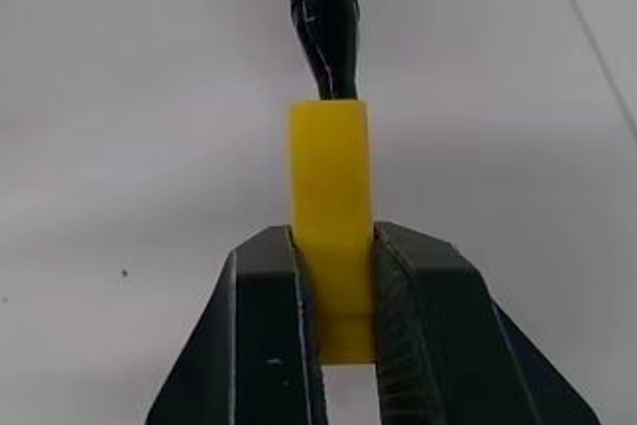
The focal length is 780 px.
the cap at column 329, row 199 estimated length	3.2 cm
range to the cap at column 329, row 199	9.3 cm
